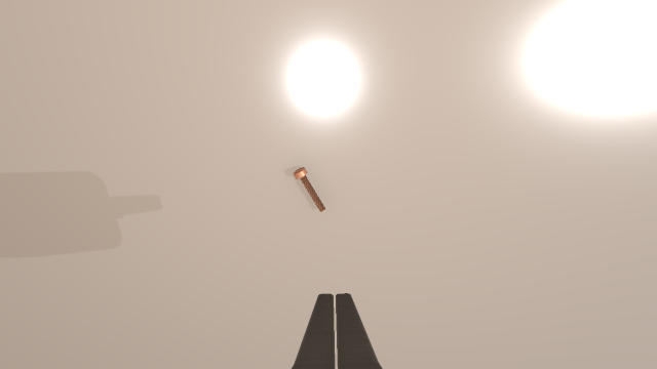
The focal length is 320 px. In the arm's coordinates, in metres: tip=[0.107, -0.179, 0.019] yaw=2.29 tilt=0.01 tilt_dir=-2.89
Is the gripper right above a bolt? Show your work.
Bolt: at (309, 188)
Where the gripper would land: (331, 188)
Offset right in the image ≈ -0.016 m
Offset up in the image ≈ 0.003 m
Image right, in the arm's axes = (cos(yaw), sin(yaw)) = (cos(2.29), sin(2.29)) = (-0.659, 0.752)
Image up, in the arm's axes = (-sin(yaw), cos(yaw)) = (-0.752, -0.659)
Move = offset right × image right + offset up × image up = -0.016 × (-0.659, 0.752) + 0.003 × (-0.752, -0.659) = (0.008, -0.014) m
Target = tip + move = (0.107, -0.179) + (0.008, -0.014) = (0.115, -0.193) m
Length of the move = √(0.008² + (-0.014)²) = 0.016 m
Lined up (within 0.02 m)? 0.016 < 0.02, so yes
